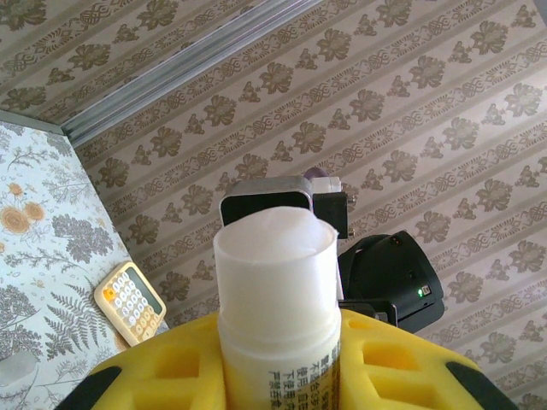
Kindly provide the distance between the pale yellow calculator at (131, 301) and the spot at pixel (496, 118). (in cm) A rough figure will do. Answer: ~77 centimeters
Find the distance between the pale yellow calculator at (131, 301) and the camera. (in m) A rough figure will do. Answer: ~0.55 meters
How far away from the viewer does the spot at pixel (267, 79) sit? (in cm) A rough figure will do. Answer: ~69 centimeters
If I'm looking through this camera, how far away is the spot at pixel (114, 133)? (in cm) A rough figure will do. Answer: ~72 centimeters
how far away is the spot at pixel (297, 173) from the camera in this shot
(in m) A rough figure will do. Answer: ~0.70 meters
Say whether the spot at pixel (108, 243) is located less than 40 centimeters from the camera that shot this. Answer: nope
